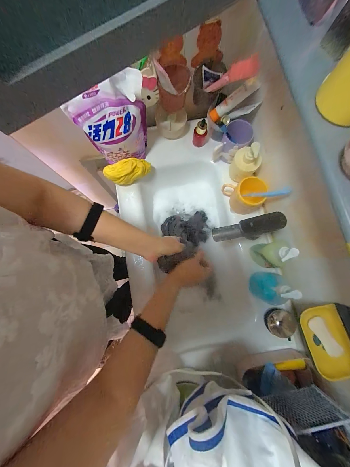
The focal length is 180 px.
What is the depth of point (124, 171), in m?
0.552
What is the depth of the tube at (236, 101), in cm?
54.1
